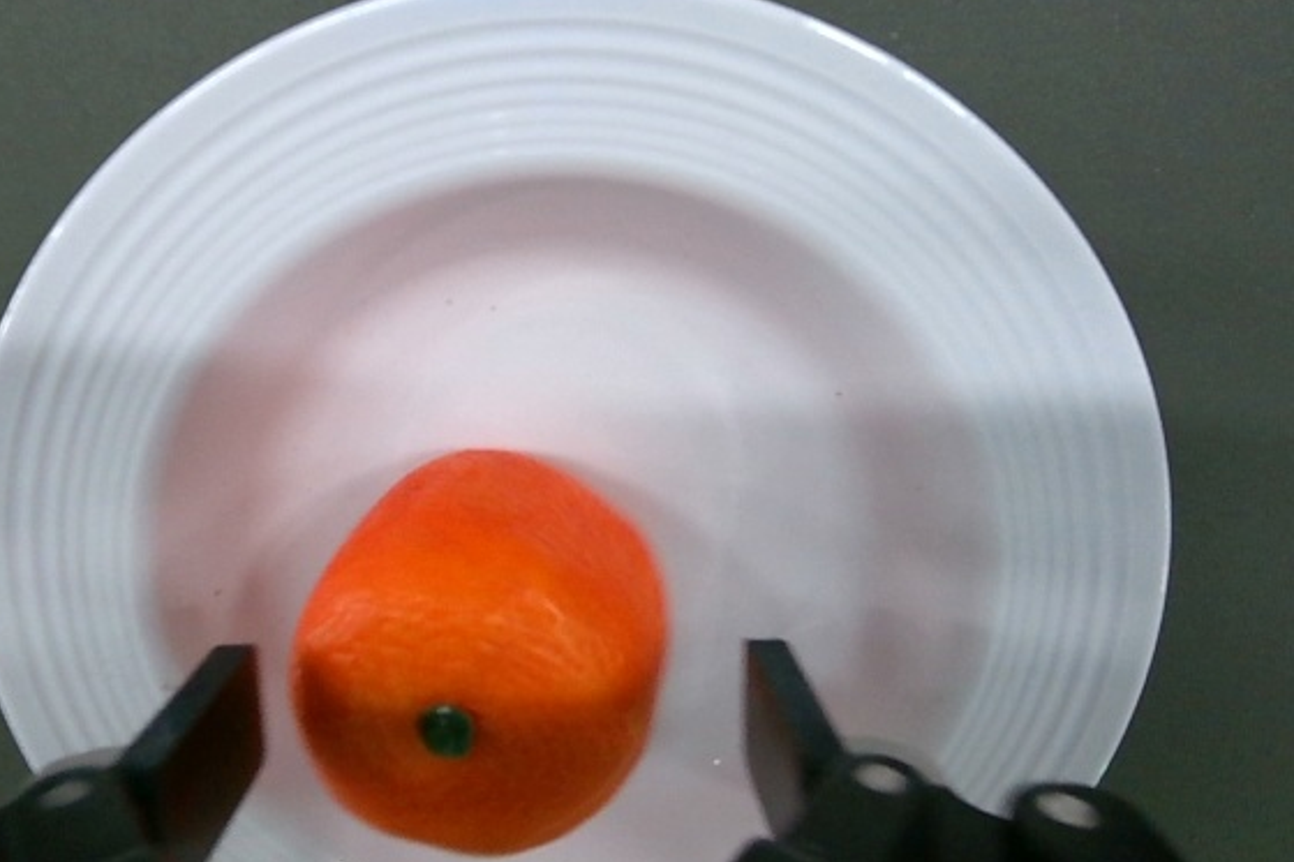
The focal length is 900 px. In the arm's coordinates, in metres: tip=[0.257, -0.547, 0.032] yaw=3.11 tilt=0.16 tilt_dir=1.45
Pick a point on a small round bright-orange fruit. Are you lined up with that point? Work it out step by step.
Small round bright-orange fruit: pixel (484, 675)
Spot straight below the gripper: (505, 706)
Gap right in the picture ≈ -0.001 m
Gap up in the picture ≈ 0.022 m
Picture right, in the arm's axes = (cos(yaw), sin(yaw)) = (cos(3.11), sin(3.11)) = (-1.000, 0.032)
Picture up, in the arm's axes = (-sin(yaw), cos(yaw)) = (-0.032, -1.000)
Move = gap right × picture right + gap up × picture up = -0.001 × (-1.000, 0.032) + 0.022 × (-0.032, -1.000) = (0.000, -0.022) m
Target = tip + move = (0.257, -0.547) + (0.000, -0.022) = (0.257, -0.569) m
Length of the move = √(0.000² + (-0.022)²) = 0.022 m
Lined up (within 0.02 m)? 0.022 ≥ 0.02, so no
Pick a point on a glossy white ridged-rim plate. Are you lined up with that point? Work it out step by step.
Glossy white ridged-rim plate: pixel (162, 269)
Spot straight below the gripper: (505, 706)
Gap right in the picture ≈ -0.058 m
Gap up in the picture ≈ 0.080 m
Picture right, in the arm's axes = (cos(yaw), sin(yaw)) = (cos(3.11), sin(3.11)) = (-1.000, 0.032)
Picture up, in the arm's axes = (-sin(yaw), cos(yaw)) = (-0.032, -1.000)
Move = gap right × picture right + gap up × picture up = -0.058 × (-1.000, 0.032) + 0.080 × (-0.032, -1.000) = (0.055, -0.082) m
Target = tip + move = (0.257, -0.547) + (0.055, -0.082) = (0.312, -0.629) m
Length of the move = √(0.055² + (-0.082)²) = 0.099 m
Lined up (within 0.02 m)? 0.099 ≥ 0.02, so no
